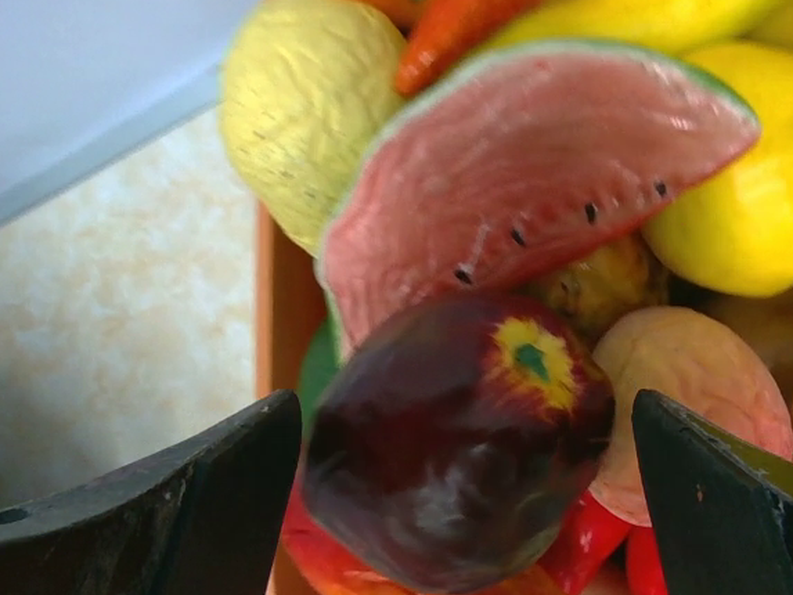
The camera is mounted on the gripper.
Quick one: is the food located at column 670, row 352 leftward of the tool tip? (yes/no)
no

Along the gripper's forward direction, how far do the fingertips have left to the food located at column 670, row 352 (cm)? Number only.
1.5

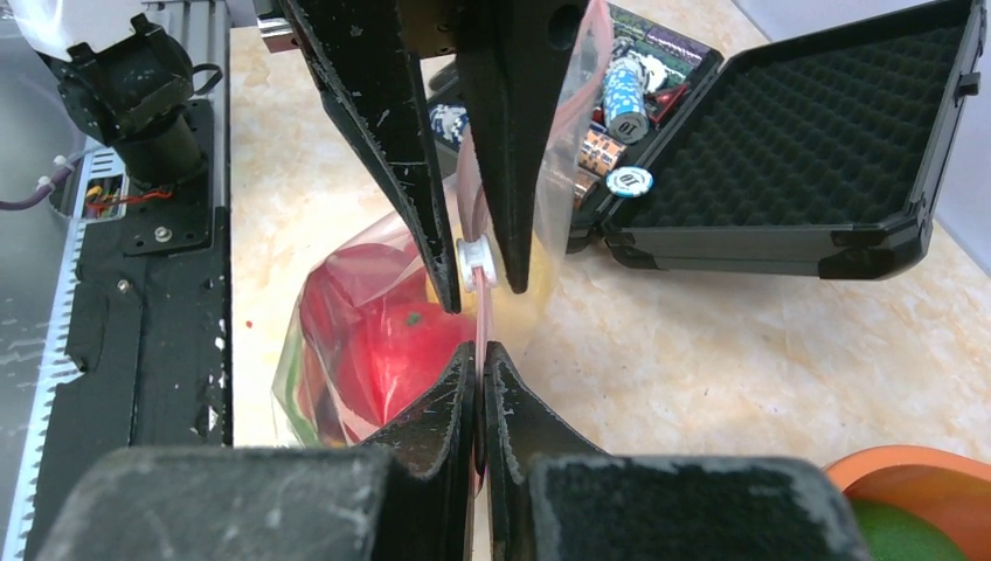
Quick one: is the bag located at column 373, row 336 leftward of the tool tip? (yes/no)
yes

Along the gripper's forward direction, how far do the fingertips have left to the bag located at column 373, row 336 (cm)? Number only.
4.2

